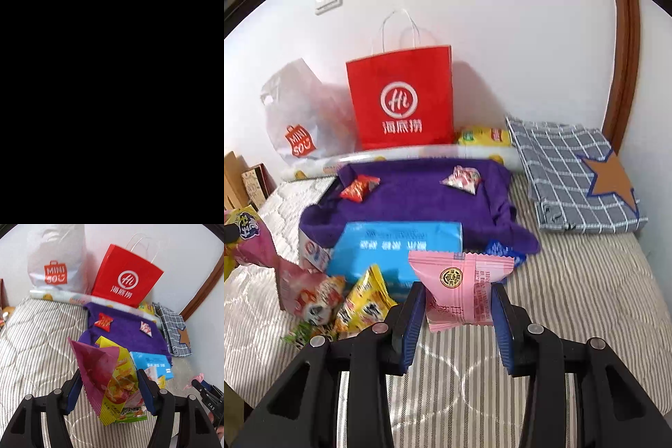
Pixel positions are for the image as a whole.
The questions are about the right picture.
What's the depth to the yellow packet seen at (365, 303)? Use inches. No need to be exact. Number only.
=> 7
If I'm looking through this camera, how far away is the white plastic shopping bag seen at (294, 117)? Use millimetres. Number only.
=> 362
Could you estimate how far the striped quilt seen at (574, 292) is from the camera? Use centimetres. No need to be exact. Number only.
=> 24
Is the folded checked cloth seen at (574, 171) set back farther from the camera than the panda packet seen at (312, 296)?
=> yes
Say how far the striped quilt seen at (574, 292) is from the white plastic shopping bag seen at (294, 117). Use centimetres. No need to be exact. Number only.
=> 65
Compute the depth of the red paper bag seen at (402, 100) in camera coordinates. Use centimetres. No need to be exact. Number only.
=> 39
